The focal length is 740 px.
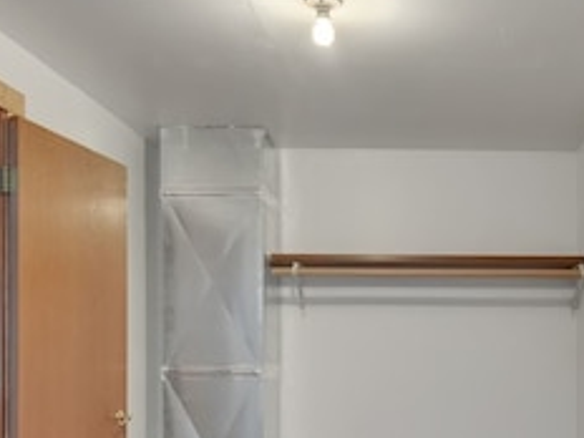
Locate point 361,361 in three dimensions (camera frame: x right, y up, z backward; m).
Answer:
(0.40, -0.81, -4.17)

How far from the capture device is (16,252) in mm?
2993

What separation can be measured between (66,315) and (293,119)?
4.77ft

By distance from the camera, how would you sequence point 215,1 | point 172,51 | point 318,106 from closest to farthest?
point 215,1 < point 172,51 < point 318,106

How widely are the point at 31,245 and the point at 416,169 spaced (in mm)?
2122

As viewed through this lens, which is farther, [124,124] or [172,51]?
[124,124]

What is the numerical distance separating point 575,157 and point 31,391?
3.03 metres

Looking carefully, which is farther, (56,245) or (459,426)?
(459,426)

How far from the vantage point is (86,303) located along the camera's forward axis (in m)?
3.33

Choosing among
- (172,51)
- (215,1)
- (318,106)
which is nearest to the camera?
(215,1)

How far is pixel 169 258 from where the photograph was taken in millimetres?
4023

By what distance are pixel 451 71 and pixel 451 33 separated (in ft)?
1.24

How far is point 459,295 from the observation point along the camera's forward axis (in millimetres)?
4129

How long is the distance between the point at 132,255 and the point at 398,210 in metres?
1.45

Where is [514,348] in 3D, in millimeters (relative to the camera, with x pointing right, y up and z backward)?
(1265, -727, -4022)

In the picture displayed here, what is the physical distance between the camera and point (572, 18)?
99.3 inches

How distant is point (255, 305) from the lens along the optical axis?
389 cm

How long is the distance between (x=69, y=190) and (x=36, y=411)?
0.90 metres

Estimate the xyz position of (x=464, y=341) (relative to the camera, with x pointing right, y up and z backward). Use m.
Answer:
(0.98, -0.69, -4.08)

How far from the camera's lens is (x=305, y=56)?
10.0 feet

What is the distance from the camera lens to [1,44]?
3.08 meters

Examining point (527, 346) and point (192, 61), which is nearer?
point (192, 61)

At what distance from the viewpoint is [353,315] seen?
166 inches
